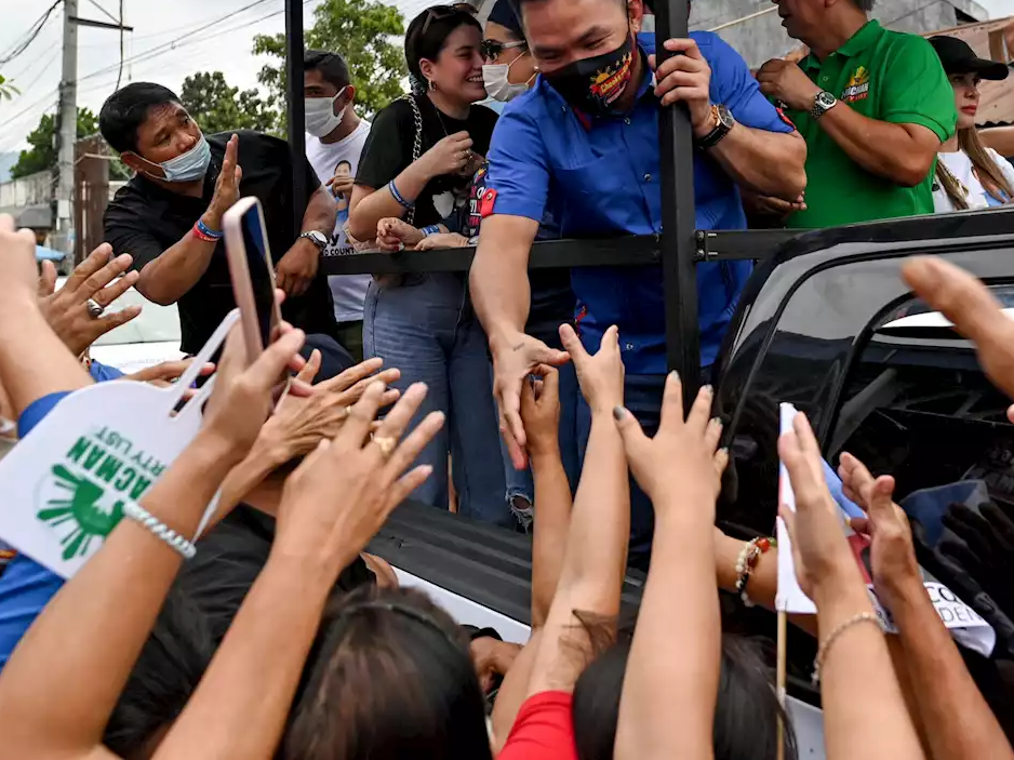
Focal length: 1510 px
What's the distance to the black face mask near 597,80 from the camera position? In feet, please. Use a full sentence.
The estimated depth of the black face mask near 597,80 from the camera is 8.6 ft.

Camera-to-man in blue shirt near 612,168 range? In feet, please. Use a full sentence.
The camera sees the man in blue shirt near 612,168 at a depth of 9.0 ft.

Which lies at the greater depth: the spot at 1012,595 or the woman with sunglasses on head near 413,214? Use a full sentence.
Measured from the camera, the farther of the spot at 1012,595 and the woman with sunglasses on head near 413,214 is the woman with sunglasses on head near 413,214.

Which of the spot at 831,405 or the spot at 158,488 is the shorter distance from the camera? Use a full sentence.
Between the spot at 158,488 and the spot at 831,405, the nearer to the camera turns out to be the spot at 158,488.

